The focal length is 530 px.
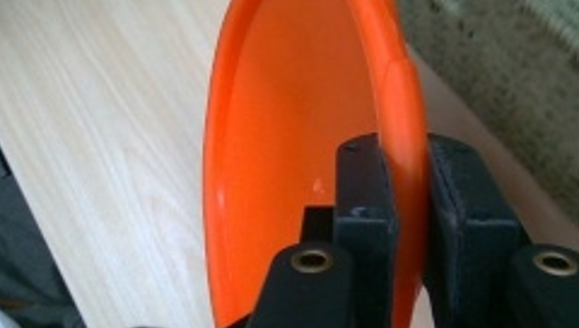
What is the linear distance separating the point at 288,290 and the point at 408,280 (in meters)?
0.029

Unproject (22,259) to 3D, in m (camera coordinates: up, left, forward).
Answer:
(-0.074, 0.206, 0.439)

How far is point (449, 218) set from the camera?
0.246ft

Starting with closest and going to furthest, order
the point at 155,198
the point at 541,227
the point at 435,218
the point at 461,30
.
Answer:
the point at 435,218, the point at 461,30, the point at 541,227, the point at 155,198

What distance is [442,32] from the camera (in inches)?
10.29

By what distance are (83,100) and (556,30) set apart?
11.80 inches

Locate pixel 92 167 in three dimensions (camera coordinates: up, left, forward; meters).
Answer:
(-0.002, 0.123, 0.348)

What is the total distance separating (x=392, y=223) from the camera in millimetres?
73

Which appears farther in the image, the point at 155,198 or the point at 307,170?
the point at 155,198

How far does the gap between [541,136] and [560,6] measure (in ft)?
0.364

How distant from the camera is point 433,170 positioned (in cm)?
8.8

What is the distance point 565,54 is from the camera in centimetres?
17.7

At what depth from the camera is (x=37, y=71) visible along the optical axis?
38.2cm

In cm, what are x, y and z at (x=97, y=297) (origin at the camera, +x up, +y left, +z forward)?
(-7.7, 10.9, 32.1)

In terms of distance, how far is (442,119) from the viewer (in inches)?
11.73

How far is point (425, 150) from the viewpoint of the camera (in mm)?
89

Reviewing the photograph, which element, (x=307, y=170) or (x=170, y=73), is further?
(x=170, y=73)

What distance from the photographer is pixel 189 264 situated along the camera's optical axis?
0.313 metres

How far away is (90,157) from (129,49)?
78mm

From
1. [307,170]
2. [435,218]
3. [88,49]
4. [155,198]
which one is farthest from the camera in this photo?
[88,49]

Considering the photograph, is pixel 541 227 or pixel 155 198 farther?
pixel 155 198

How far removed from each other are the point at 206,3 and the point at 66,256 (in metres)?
0.185

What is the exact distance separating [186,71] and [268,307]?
0.306m
